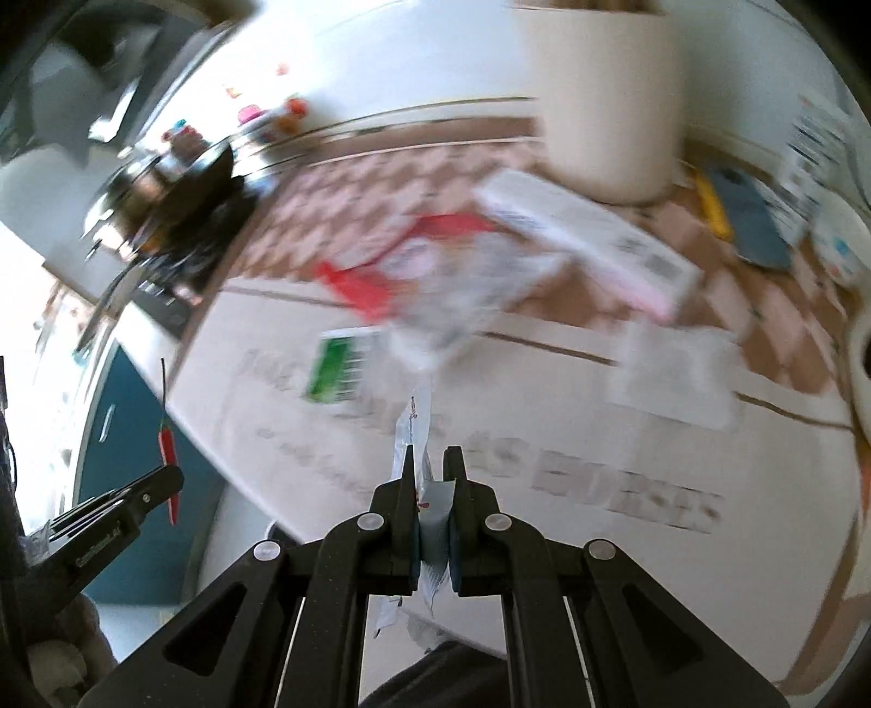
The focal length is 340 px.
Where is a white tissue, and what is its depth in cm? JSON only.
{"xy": [675, 374], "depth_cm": 20.1}
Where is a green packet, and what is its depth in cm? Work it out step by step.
Location: (340, 365)
Edges: (330, 403), (351, 328)
Size in pixels = √((351 - 330)² + (403 - 328)²) = 78 px
Actual size ≈ 7.4 cm
Distance = focal length × actual size / size in pixels = 340 × 7.4 / 78 = 32.3 cm
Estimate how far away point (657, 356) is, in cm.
21.2
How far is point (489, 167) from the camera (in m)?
0.360
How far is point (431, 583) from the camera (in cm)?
9.1
